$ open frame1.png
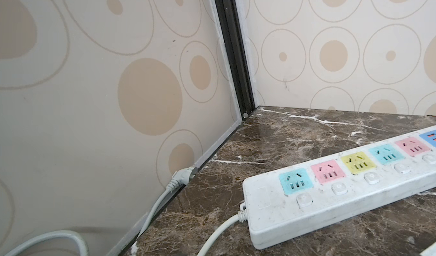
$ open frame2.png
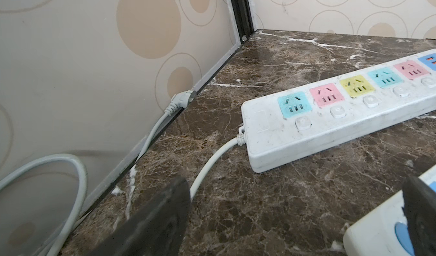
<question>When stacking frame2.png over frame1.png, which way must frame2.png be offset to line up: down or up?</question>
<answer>Down.</answer>
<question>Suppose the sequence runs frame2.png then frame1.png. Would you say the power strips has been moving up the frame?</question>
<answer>No.</answer>
